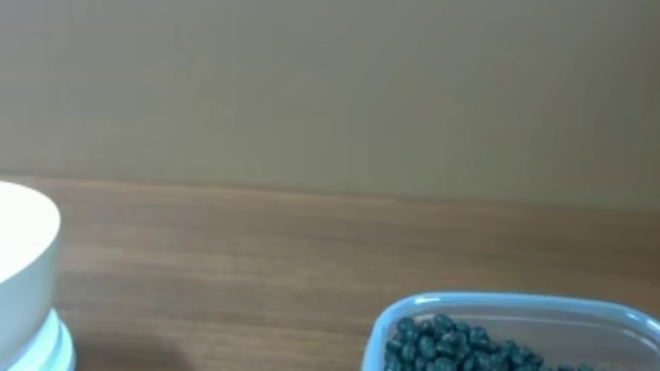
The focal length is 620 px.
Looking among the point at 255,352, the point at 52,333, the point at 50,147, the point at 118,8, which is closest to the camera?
the point at 52,333

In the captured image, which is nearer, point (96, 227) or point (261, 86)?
point (96, 227)

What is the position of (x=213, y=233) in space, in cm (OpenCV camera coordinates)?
(-10.2, 4.3, 56.2)

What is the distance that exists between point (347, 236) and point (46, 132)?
33.7cm

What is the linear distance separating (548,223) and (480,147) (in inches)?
3.98

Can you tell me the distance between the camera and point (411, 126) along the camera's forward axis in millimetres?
610

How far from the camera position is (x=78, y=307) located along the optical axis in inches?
17.88

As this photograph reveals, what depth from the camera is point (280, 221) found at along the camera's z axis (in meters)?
0.583

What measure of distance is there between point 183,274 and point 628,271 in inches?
14.51

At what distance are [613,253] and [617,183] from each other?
0.107 m

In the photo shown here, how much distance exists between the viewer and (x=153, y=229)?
0.565m

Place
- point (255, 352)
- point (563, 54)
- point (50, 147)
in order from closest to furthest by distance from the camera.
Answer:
point (255, 352)
point (563, 54)
point (50, 147)

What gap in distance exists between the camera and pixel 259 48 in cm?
60.0

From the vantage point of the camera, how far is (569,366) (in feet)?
1.059

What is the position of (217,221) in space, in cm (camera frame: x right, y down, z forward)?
(-10.2, 3.4, 58.2)

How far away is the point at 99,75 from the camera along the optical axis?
631mm

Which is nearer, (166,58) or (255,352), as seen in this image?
(255,352)

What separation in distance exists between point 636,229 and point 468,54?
23.5 centimetres

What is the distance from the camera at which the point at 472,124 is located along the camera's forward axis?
60.1 cm

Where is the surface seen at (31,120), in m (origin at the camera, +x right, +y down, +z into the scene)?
(-0.300, -0.064, 0.659)

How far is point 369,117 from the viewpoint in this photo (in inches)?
24.09

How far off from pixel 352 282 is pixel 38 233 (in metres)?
0.226

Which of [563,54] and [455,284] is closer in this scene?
[455,284]
